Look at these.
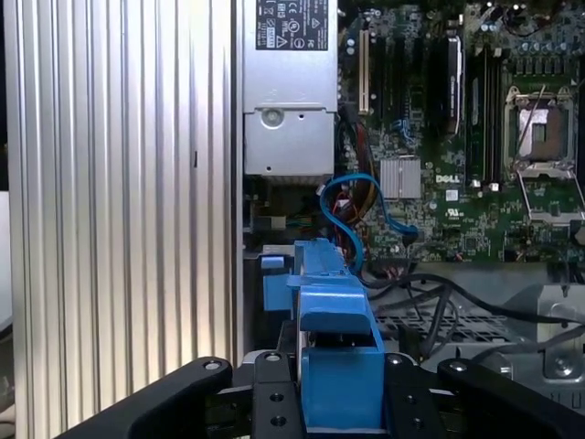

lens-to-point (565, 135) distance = 40 cm
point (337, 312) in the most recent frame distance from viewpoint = 10 cm
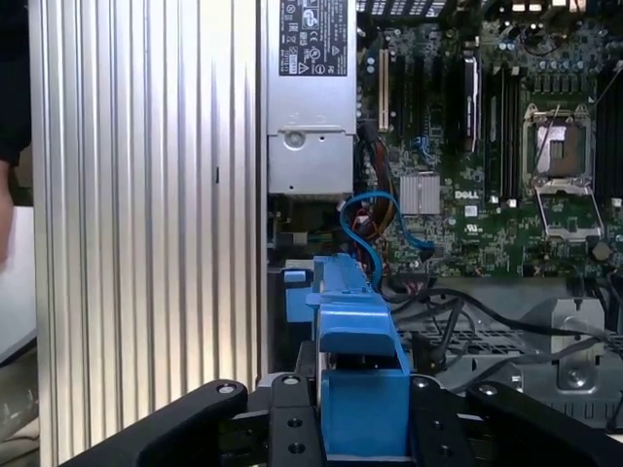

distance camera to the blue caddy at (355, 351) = 11 cm
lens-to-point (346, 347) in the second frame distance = 11 cm
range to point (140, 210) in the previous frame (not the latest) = 41 cm
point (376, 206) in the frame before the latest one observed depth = 40 cm
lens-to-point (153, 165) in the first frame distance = 40 cm
